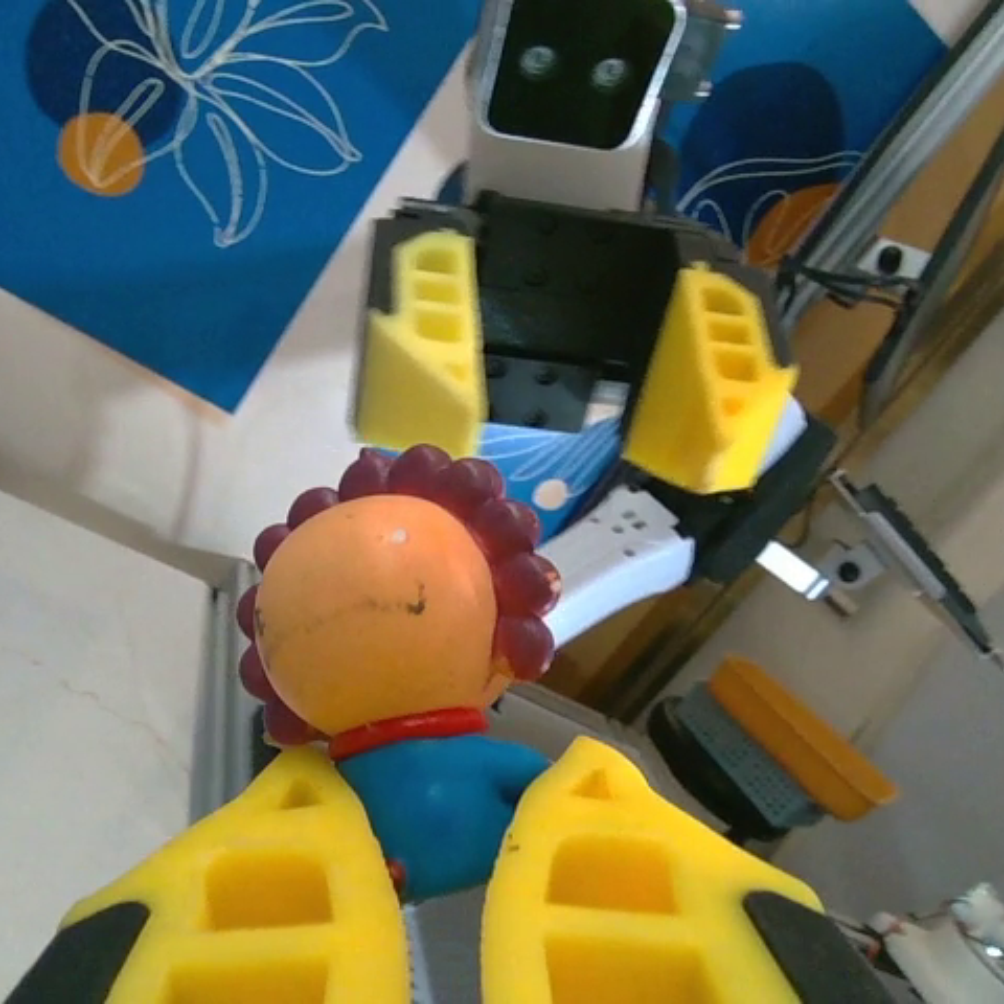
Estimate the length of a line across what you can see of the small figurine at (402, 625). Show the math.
Actual size ≈ 4.1 cm
Opposite edges: (297, 498), (532, 782)
Size in the image = √((532 − 297)² + (782 − 498)²) = 369 px
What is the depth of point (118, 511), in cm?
75.3
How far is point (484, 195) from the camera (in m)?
0.235
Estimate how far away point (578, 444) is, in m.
0.739
